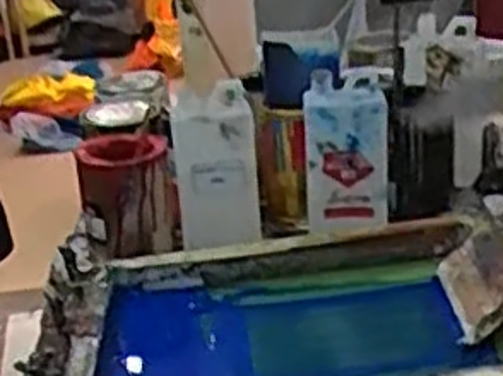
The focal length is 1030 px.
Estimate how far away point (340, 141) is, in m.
1.187
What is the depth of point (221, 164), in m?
1.185
